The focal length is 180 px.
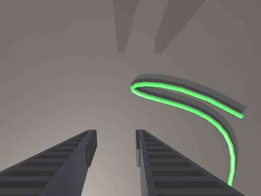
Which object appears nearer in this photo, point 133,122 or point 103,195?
point 133,122

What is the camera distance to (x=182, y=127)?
0.623ft

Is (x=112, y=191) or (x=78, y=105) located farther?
(x=112, y=191)

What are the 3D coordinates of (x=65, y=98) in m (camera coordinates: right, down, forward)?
(-0.065, 0.000, 0.183)

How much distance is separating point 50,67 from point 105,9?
0.242 ft

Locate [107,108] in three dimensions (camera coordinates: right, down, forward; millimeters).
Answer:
(-24, 10, 185)

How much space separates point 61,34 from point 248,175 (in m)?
0.245

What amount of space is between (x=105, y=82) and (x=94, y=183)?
122 mm

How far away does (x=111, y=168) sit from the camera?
0.680ft

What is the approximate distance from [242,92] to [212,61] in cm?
4.4

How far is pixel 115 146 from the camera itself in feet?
0.651

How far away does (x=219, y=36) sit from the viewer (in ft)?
0.533

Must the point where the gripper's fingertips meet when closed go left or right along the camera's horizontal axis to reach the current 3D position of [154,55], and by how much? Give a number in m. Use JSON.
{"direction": "right", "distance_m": 0.032}

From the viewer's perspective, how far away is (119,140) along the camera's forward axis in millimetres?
196

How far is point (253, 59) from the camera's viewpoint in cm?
16.8

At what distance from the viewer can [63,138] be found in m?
0.197

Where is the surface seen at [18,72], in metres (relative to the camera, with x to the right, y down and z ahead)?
(-0.107, -0.025, 0.176)

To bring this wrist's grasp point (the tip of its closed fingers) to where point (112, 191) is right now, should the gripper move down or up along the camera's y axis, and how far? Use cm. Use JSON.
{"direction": "down", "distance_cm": 8.3}

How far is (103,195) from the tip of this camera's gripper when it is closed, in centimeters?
13.0

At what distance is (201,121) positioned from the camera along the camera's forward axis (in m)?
0.187

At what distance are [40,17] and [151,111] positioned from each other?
0.433 feet

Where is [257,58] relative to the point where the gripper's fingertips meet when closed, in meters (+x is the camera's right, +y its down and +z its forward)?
(0.125, -0.063, 0.041)

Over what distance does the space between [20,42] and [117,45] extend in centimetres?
8.8

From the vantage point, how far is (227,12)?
156 mm

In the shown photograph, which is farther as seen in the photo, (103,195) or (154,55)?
(103,195)
